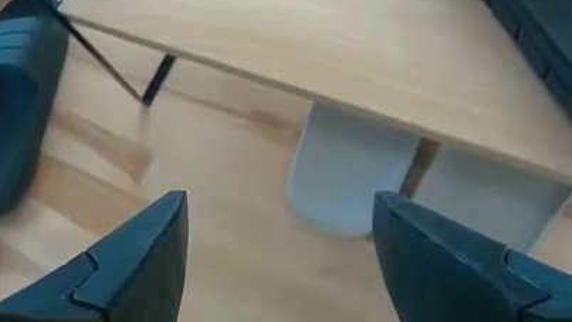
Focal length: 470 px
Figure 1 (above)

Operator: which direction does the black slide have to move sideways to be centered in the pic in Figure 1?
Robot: Right.
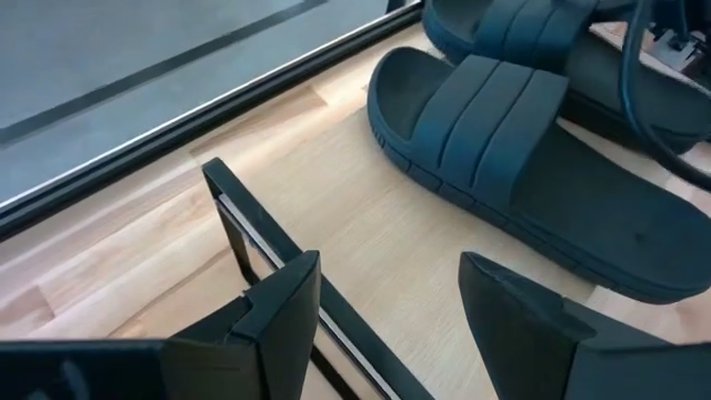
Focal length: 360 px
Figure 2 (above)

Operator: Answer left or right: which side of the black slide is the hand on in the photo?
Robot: Left.
